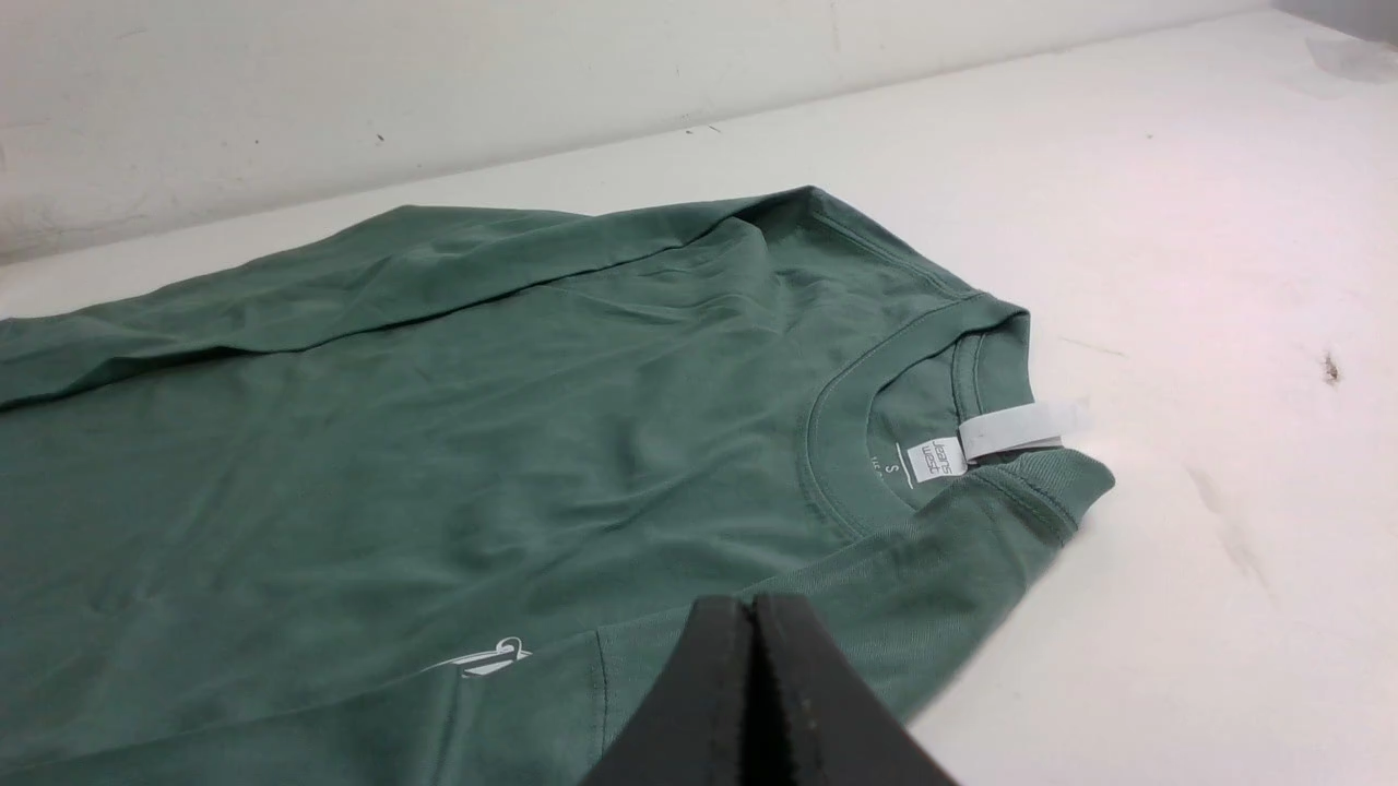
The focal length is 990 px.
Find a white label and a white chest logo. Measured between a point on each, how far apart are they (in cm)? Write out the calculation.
White label: pixel (934, 456), depth: about 37.7 cm
White chest logo: pixel (477, 664), depth: about 32.8 cm
Offset across the image: about 17.5 cm
Depth offset = 37.7 - 32.8 = 4.9 cm
Distance = sqrt(offset across the image^2 + depth offset^2) = sqrt(17.5^2 + 4.9^2) = 18.2 cm
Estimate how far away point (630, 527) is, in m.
0.37
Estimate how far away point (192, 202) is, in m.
0.75
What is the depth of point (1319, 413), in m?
0.37
